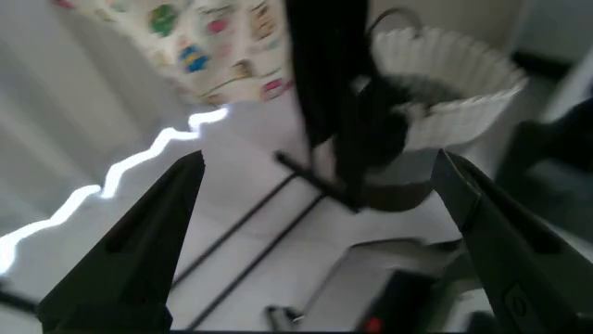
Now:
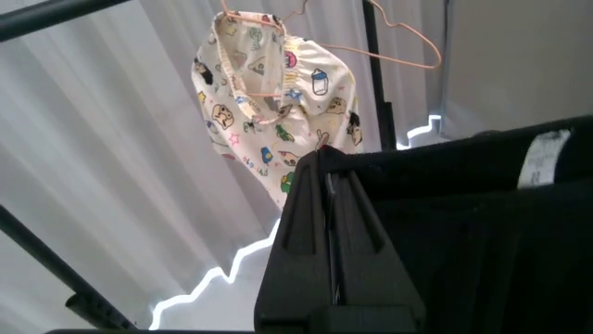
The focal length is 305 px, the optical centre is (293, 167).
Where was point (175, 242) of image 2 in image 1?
[16, 153]
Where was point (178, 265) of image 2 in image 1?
[28, 184]
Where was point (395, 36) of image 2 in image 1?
out of view
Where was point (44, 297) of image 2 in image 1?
out of view
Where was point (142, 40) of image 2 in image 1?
out of view
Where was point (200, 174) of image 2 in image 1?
[39, 56]
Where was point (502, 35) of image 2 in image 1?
out of view
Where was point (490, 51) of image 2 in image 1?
out of view
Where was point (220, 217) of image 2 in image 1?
[83, 120]
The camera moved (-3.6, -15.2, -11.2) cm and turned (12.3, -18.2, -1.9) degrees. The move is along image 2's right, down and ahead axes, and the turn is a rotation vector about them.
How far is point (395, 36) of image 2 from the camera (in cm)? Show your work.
Match in image 1: out of view, so can't triangulate
Estimated depth ~ 145.5 cm
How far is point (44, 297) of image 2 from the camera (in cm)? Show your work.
Match in image 1: out of view, so can't triangulate
Estimated depth ~ 103.9 cm
